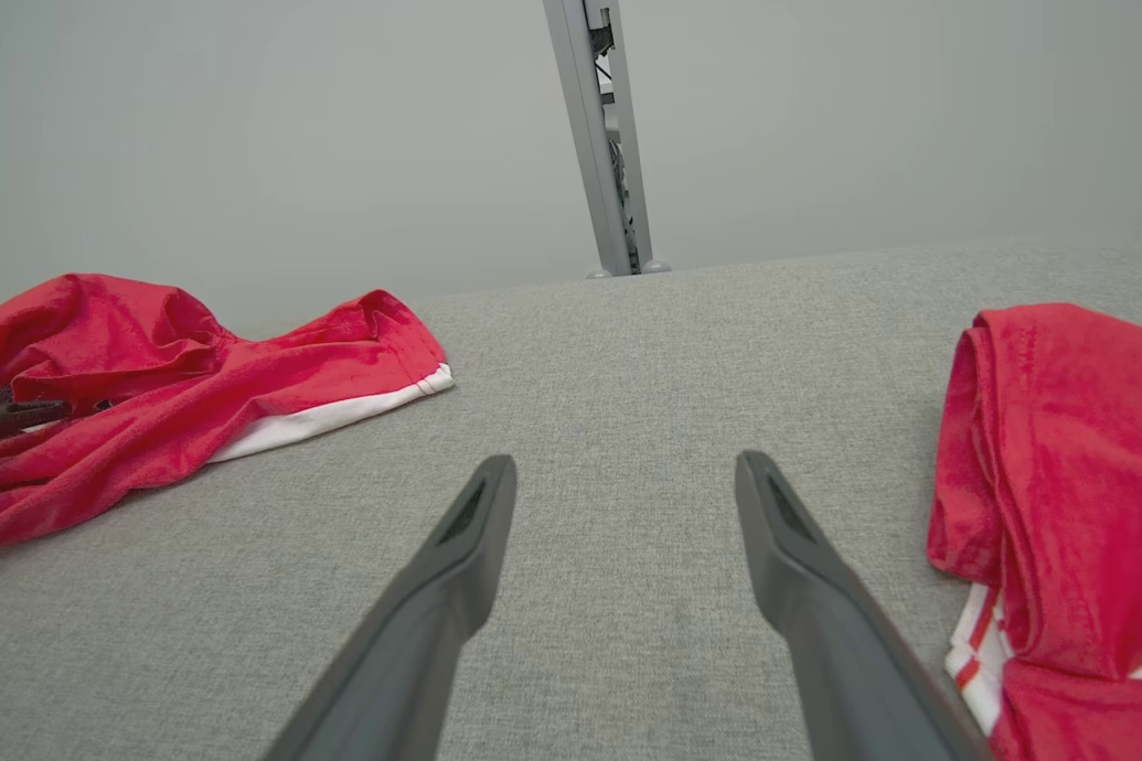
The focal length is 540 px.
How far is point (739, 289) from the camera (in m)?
0.345
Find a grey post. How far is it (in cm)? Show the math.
Location: (601, 124)
Edge pixels: (572, 132), (634, 120)
Apparent span = √((634 - 572)² + (132 - 120)²) = 63 px
Physical span ≈ 6.7 cm
Distance from the camera = focal length × physical span / apparent span = 540 × 6.7 / 63 = 57.4 cm
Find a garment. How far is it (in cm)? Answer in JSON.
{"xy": [155, 367], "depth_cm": 29.9}
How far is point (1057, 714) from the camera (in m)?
0.129
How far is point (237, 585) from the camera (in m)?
0.213
